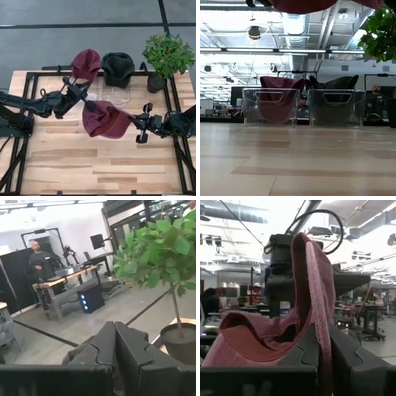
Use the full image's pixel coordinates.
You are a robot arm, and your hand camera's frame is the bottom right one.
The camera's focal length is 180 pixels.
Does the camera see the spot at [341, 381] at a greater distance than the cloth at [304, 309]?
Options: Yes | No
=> No
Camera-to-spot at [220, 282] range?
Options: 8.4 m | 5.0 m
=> 5.0 m
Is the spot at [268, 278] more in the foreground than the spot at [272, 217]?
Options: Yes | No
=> Yes
